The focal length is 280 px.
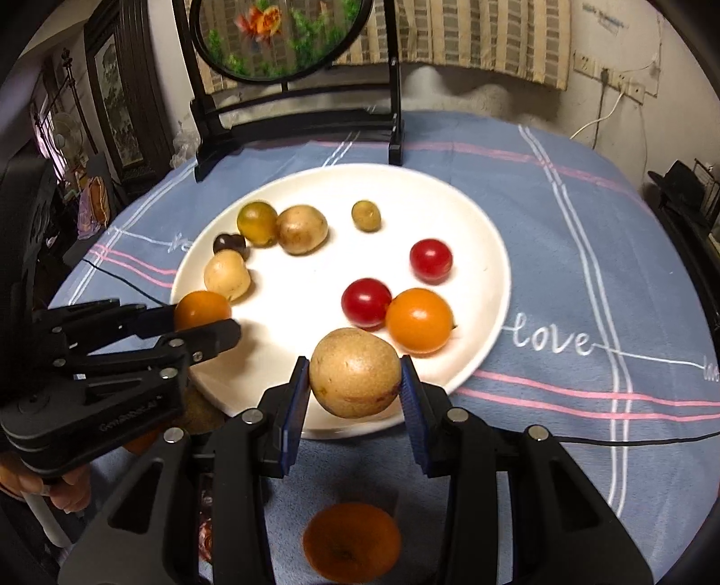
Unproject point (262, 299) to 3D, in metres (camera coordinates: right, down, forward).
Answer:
(-0.073, 0.004, 0.209)

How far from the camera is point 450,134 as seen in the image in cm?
37.4

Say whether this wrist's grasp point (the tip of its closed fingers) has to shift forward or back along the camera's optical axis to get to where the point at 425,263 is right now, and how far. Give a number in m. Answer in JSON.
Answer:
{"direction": "forward", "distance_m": 0.055}

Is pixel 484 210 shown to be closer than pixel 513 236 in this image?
No

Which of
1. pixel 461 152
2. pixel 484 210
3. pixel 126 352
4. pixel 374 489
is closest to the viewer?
pixel 126 352

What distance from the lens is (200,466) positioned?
0.060m

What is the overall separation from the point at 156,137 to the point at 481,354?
1.659 m

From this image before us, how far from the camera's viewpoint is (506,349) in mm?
160

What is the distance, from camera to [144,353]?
8.7cm

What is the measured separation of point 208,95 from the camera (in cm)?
35.7

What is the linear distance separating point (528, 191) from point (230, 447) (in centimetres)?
34.4

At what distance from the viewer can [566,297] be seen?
0.173 metres

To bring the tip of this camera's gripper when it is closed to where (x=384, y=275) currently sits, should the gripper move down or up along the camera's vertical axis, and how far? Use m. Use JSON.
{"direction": "up", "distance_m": 0.050}

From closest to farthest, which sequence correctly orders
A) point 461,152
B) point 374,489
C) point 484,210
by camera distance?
1. point 374,489
2. point 484,210
3. point 461,152

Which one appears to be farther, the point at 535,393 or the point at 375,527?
the point at 535,393

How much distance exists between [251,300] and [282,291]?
0.026m

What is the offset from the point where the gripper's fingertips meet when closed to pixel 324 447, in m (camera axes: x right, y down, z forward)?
(-0.019, 0.051, 0.011)

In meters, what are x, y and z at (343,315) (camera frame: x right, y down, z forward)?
(-0.009, 0.015, 0.191)

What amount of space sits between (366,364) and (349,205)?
0.198 metres

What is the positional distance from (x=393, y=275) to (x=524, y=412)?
0.135 meters

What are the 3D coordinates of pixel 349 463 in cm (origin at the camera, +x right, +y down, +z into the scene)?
(-0.4, 9.4, 13.2)

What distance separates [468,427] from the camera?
70 millimetres

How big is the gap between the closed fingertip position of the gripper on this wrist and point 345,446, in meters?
0.051

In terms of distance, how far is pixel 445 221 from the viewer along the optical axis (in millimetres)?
223

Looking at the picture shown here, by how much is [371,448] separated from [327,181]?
0.246 meters

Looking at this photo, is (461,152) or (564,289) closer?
(564,289)

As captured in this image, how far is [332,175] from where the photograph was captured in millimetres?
270
